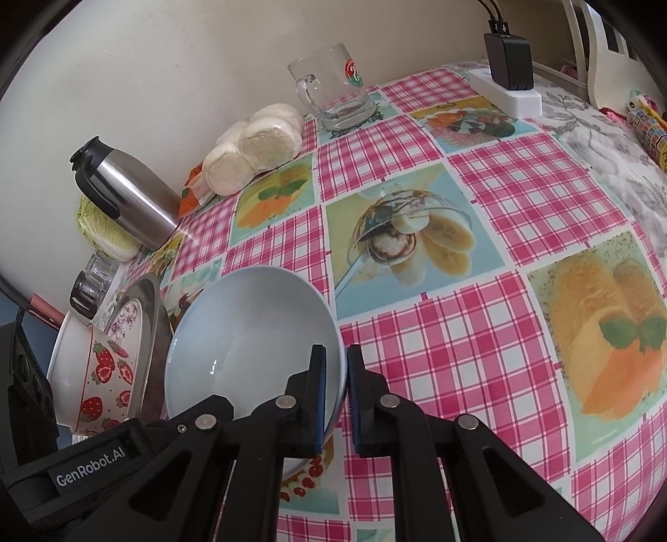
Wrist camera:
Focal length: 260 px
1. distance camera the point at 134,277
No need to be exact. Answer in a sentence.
In camera coordinates, the point at 134,277 has a depth of 43 cm.
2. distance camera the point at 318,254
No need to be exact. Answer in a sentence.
In camera coordinates, the point at 318,254 has a depth of 20 cm.
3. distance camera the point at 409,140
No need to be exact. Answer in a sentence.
In camera coordinates, the point at 409,140 has a depth of 22 cm.
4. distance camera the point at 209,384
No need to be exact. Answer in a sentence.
In camera coordinates, the point at 209,384 has a depth of 14 cm.
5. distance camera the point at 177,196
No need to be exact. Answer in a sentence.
In camera coordinates, the point at 177,196 has a depth of 43 cm.
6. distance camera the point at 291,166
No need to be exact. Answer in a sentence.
In camera coordinates, the point at 291,166 has a depth of 30 cm.
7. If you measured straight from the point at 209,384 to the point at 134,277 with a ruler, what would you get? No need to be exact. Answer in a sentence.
The point at 209,384 and the point at 134,277 are 46 cm apart.
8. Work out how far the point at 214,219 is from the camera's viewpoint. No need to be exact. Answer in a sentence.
The range from the camera to the point at 214,219 is 32 cm.
